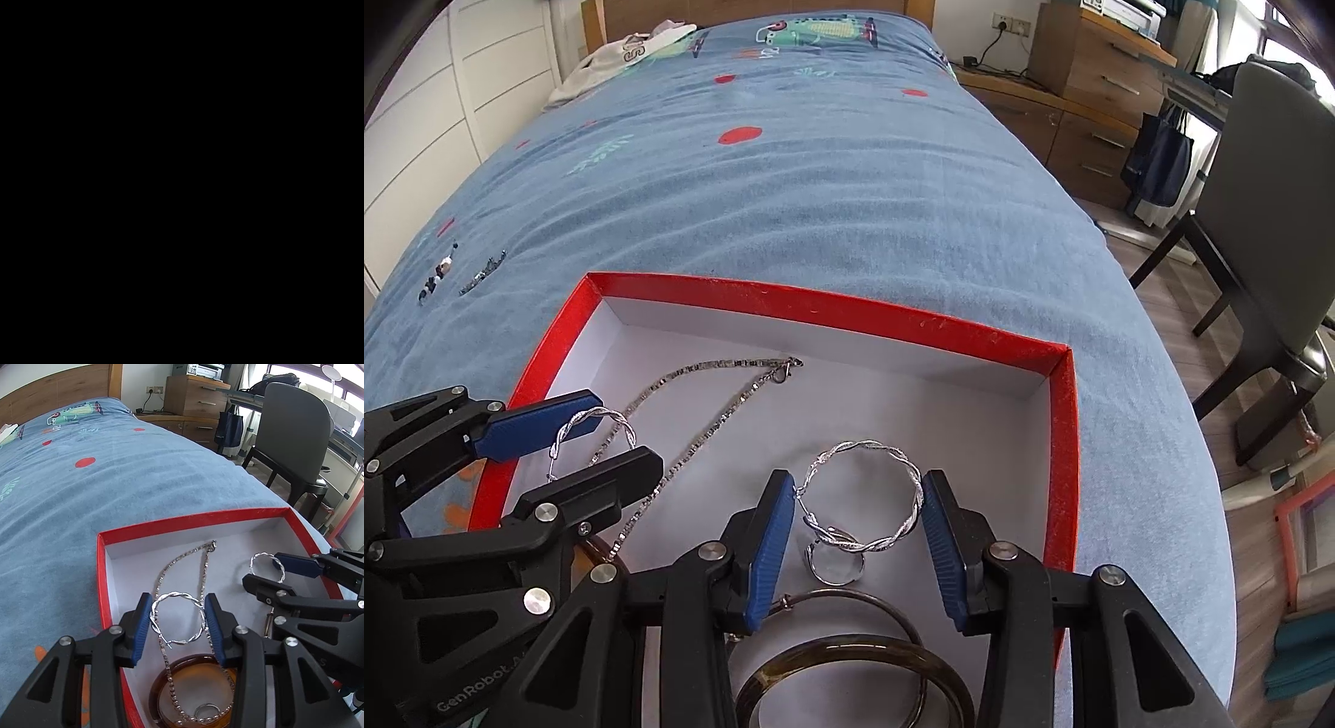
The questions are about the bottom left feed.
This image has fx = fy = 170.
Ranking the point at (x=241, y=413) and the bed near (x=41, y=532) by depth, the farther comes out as the point at (x=241, y=413).
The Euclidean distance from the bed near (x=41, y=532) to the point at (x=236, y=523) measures 9in.
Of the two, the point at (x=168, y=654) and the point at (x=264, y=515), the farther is the point at (x=264, y=515).
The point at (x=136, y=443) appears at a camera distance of 14in.
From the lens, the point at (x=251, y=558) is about 7in away.
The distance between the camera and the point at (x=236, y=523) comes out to 7in.
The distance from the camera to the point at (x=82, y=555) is 6in.
